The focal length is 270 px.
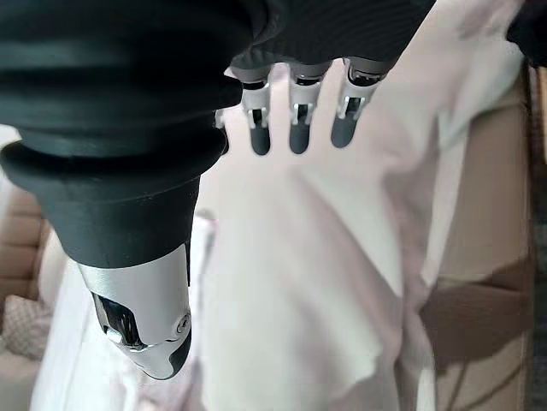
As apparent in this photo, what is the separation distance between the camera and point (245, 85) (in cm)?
14.2

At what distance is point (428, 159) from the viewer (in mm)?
333

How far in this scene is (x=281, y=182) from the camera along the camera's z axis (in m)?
0.315

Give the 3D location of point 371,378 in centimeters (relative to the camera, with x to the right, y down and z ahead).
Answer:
(11.7, 17.1, 28.7)

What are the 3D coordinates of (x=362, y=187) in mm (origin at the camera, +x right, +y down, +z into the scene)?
(112, -34, 297)

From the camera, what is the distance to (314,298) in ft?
0.927

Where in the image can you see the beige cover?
(299, 282)

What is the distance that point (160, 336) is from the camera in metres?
0.092

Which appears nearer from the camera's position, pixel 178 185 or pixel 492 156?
pixel 178 185

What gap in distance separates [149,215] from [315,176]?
0.259 m

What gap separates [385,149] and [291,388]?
275 millimetres

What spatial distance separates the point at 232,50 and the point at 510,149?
40.0cm

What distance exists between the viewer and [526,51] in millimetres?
297

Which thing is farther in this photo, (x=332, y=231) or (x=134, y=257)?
(x=332, y=231)

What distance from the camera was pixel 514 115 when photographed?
1.061 feet

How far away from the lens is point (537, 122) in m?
0.313

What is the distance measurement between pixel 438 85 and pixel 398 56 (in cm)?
29.4

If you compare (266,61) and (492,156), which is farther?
(492,156)
